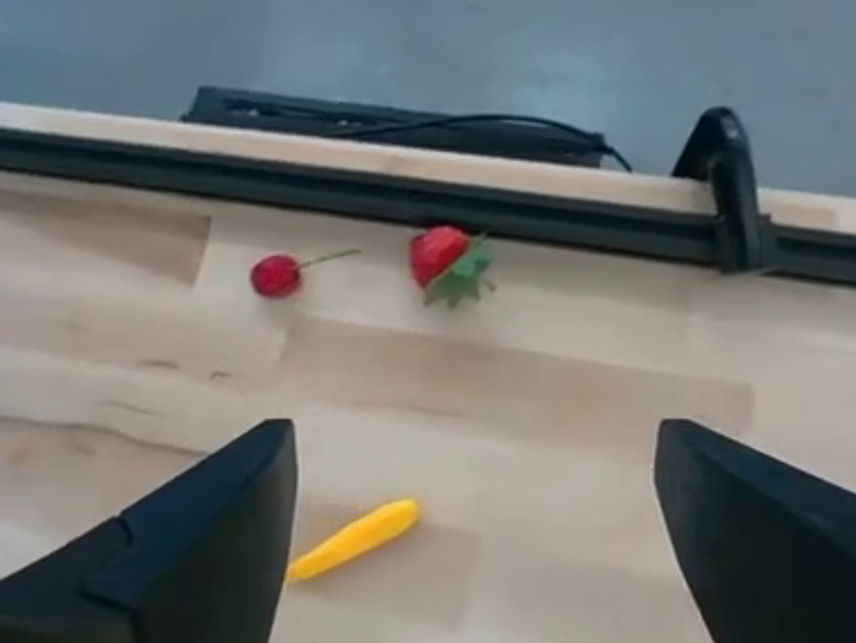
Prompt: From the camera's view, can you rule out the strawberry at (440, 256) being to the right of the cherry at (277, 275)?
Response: no

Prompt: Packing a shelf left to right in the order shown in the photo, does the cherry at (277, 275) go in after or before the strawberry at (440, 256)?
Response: before

